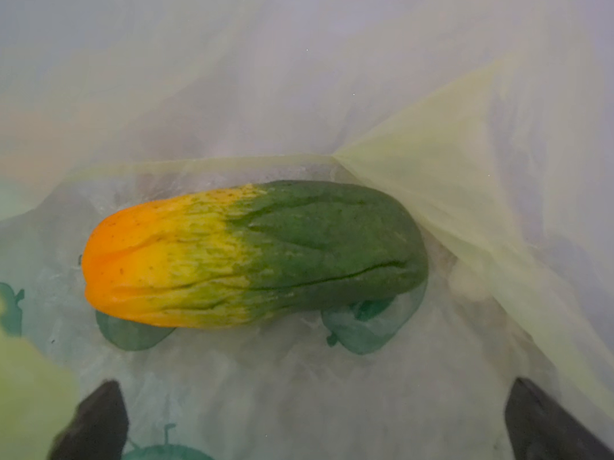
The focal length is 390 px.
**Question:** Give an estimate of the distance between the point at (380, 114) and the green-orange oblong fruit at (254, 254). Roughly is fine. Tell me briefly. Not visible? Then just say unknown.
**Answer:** Close to 102 mm.

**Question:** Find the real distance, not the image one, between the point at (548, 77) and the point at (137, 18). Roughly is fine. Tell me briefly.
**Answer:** Straight line: 232 mm.

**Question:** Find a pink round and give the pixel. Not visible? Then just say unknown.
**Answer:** unknown

